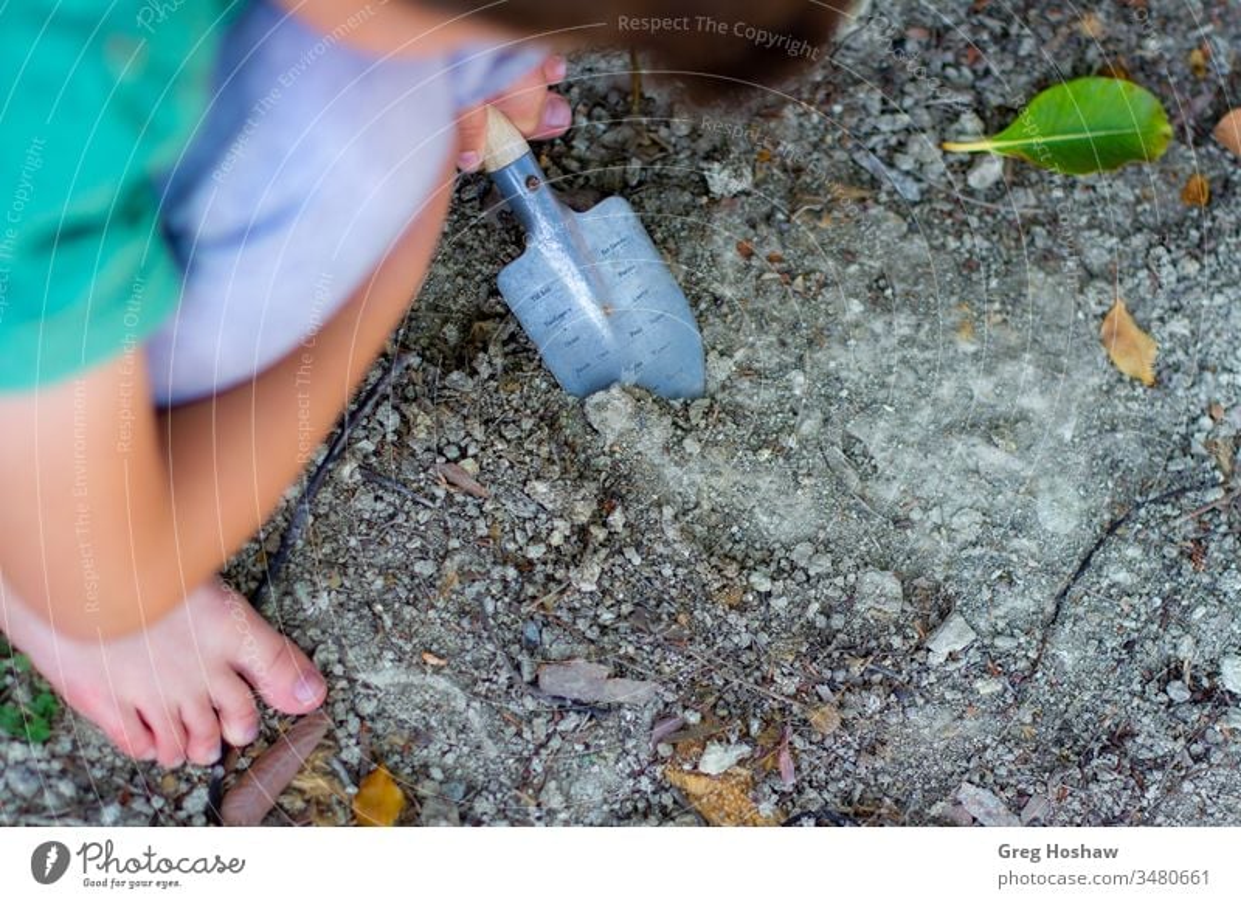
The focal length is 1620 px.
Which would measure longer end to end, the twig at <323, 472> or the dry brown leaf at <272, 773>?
the twig
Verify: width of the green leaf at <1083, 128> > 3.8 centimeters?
yes
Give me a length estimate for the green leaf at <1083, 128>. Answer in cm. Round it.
12 centimeters
